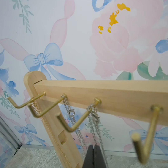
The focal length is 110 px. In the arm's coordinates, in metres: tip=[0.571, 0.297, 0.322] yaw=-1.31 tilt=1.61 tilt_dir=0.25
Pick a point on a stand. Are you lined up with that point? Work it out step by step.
Stand: pixel (147, 102)
Spot straight below the gripper: (96, 150)
Error right in the picture ≈ 0.042 m
Error up in the picture ≈ -0.012 m, after correcting for the viewing angle (in raw pixels, the point is above the landing spot)
Picture right, in the arm's axes = (cos(yaw), sin(yaw)) = (cos(-1.31), sin(-1.31)) = (0.258, -0.966)
Picture up, in the arm's axes = (-sin(yaw), cos(yaw)) = (0.966, 0.258)
Move = error right * picture right + error up * picture up = 0.042 * (0.258, -0.966) + (-0.012) * (0.966, 0.258) = (-0.001, -0.044) m
Goal = tip + move = (0.571, 0.297) + (-0.001, -0.044) = (0.570, 0.253) m
Length of the move = sqrt((-0.001)^2 + (-0.044)^2) = 0.044 m
Lined up (within 0.02 m)? 0.044 >= 0.02, so no
